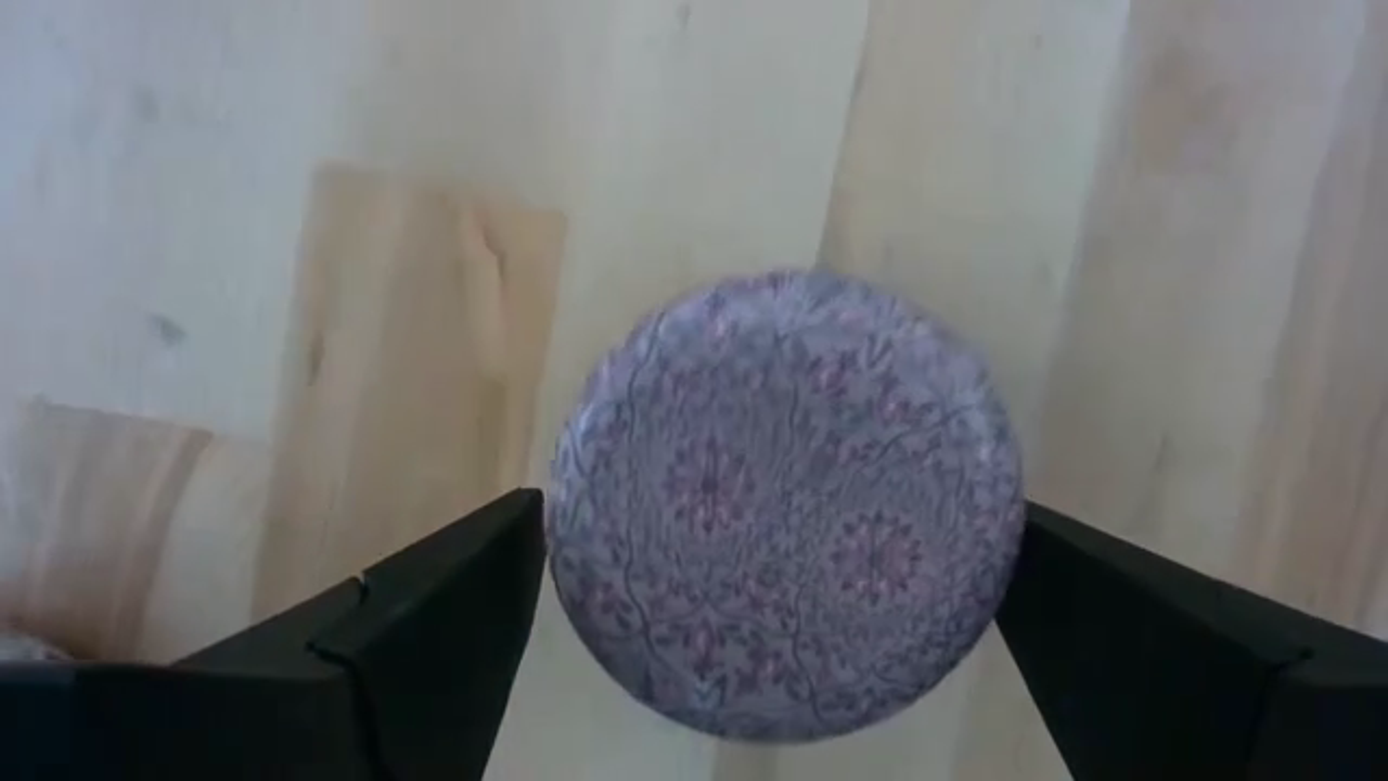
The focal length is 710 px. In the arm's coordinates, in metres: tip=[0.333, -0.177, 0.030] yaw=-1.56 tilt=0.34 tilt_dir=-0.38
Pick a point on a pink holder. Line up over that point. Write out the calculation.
Pink holder: at (786, 517)
Going straight down, the gripper lands at: (764, 519)
Gap right in the picture ≈ -0.003 m
Gap up in the picture ≈ 0.006 m
Picture right, in the arm's axes = (cos(yaw), sin(yaw)) = (cos(-1.56), sin(-1.56)) = (0.011, -1.000)
Picture up, in the arm's axes = (-sin(yaw), cos(yaw)) = (1.000, 0.011)
Move = gap right * picture right + gap up * picture up = -0.003 * (0.011, -1.000) + 0.006 * (1.000, 0.011) = (0.006, 0.003) m
New position = tip + move = (0.333, -0.177) + (0.006, 0.003) = (0.339, -0.174) m
Length of the move = sqrt(0.006^2 + 0.003^2) = 0.007 m
Lined up already (within 0.02 m)? 0.007 < 0.02, so yes
